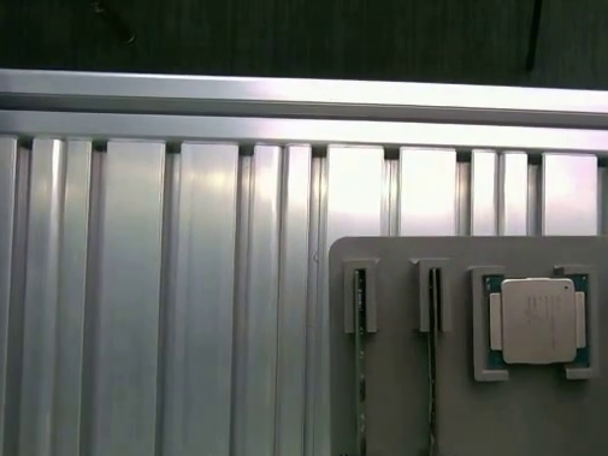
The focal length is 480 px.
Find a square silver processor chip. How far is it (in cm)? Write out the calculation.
Pixel: (537, 306)
Opposite edges: (538, 278), (538, 363)
Span in pixels = 363 - 278 = 85 px
Physical span ≈ 4.3 cm
Distance from the camera = focal length · physical span / span in pixels = 480 · 4.3 / 85 = 24.3 cm
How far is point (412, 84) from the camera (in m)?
0.262
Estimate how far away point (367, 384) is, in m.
0.247
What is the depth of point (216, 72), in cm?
109.6
